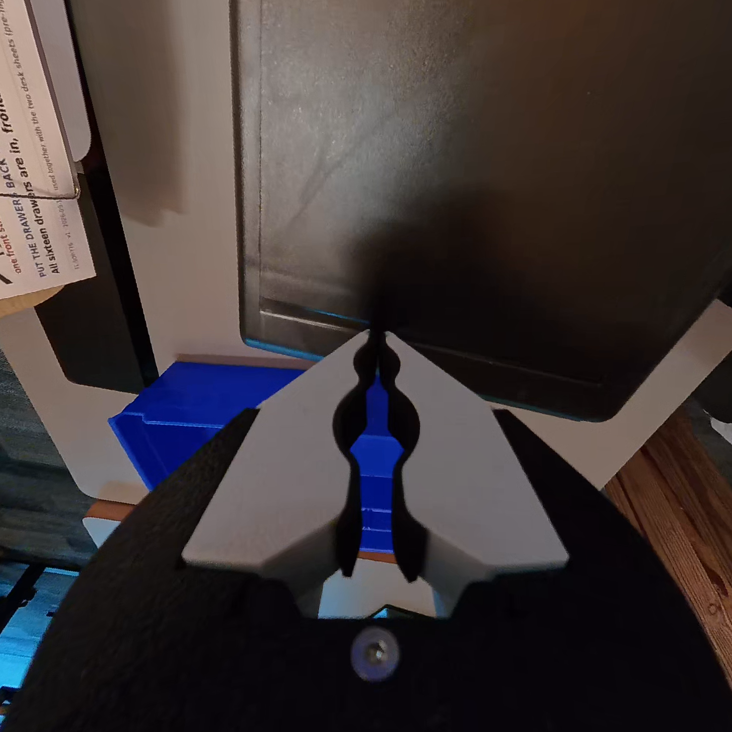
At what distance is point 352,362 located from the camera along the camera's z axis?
0.115m

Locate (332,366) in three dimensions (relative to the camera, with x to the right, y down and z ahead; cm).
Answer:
(-0.9, 0.0, 11.2)

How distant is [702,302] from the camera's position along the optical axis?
5.12 inches

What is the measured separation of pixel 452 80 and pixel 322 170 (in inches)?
1.61

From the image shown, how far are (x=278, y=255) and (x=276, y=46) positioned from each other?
0.180 ft

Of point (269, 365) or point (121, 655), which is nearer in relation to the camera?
point (121, 655)

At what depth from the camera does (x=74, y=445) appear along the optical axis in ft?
1.917

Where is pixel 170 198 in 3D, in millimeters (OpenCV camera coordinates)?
(-163, -140, 349)

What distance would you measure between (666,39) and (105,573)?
155 mm

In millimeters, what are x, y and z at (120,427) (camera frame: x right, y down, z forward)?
(-232, 59, 389)

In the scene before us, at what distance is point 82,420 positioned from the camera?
54.8cm

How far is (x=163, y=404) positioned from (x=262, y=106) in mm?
347

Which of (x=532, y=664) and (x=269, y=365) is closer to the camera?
(x=532, y=664)

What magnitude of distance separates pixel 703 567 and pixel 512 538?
92.8 cm

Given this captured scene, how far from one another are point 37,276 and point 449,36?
0.899ft

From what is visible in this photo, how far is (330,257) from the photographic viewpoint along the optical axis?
0.443ft

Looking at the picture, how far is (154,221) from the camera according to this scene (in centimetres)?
36.3

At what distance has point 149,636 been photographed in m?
0.055

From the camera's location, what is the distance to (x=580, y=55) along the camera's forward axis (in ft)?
0.314

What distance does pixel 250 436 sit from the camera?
0.293ft
